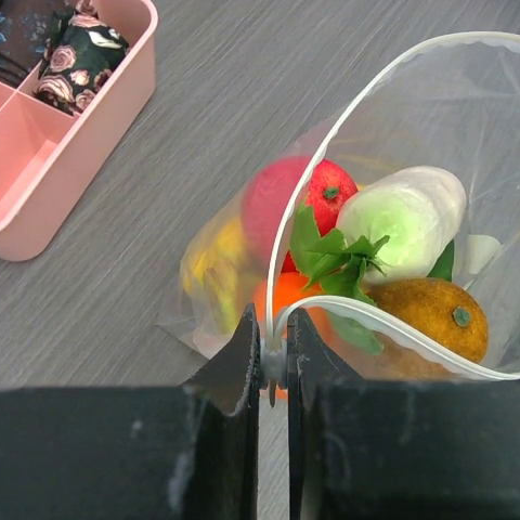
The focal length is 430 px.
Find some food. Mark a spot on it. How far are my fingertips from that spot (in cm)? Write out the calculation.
Where the fingertips would meet: pixel (278, 314), depth ≈ 14.9 cm
Food: pixel (415, 205), depth ≈ 20.5 cm
Ahead = object depth - fingertip depth = 20.5 - 14.9 = 5.6 cm
Right of the fingertips ≈ 6.5 cm
Down from the fingertips ≈ -4.6 cm
Straight-line distance = sqrt(ahead^2 + right^2 + down^2) = sqrt(5.6^2 + 6.5^2 + (-4.6)^2) = 9.7 cm
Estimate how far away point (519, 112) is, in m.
0.21
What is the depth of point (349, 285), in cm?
17.8
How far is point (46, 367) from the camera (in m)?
0.32
